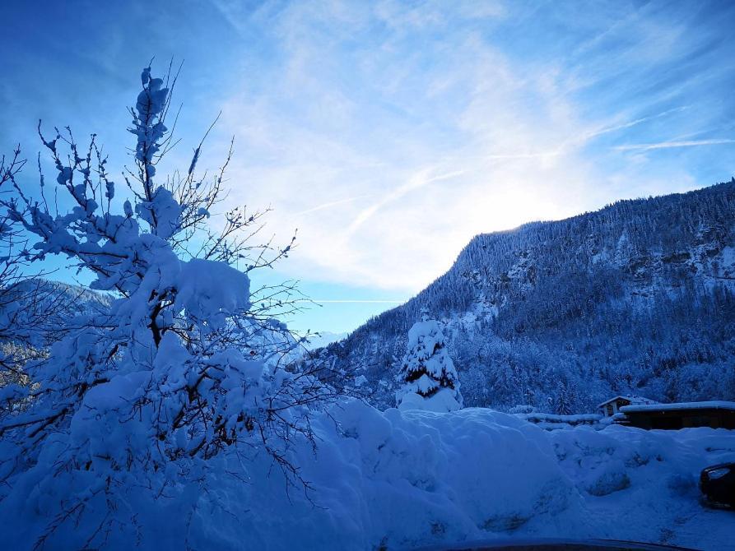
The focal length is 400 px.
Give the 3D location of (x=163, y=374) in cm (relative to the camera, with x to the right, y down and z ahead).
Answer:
(-173, 84, 341)

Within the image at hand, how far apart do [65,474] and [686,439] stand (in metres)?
13.8

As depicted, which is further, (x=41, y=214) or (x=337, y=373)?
(x=337, y=373)

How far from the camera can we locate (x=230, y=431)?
3727 mm

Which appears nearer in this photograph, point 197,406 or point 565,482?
point 197,406

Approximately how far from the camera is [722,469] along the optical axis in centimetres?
806

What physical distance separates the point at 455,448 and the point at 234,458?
12.5 ft

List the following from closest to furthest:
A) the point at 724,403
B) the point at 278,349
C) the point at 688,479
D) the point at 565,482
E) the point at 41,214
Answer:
1. the point at 41,214
2. the point at 278,349
3. the point at 565,482
4. the point at 688,479
5. the point at 724,403

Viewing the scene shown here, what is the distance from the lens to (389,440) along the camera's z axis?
636cm

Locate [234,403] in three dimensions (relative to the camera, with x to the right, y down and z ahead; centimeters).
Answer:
(-113, 109, 342)

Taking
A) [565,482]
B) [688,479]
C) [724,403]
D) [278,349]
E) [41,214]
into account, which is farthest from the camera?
[724,403]

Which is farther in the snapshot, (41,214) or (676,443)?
(676,443)

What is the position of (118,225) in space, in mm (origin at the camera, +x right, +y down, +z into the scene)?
(-2445, -488, 3949)

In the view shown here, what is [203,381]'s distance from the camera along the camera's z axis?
3.76m

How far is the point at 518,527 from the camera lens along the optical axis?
648 centimetres

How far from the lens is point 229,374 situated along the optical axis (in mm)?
3572

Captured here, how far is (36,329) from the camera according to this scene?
4855mm

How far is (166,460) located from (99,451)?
0.80 m

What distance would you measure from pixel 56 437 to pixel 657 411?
72.2 ft

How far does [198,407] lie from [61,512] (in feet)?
4.73

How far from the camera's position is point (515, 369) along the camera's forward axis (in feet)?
253

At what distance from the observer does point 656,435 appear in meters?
9.72

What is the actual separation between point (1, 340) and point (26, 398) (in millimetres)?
1341
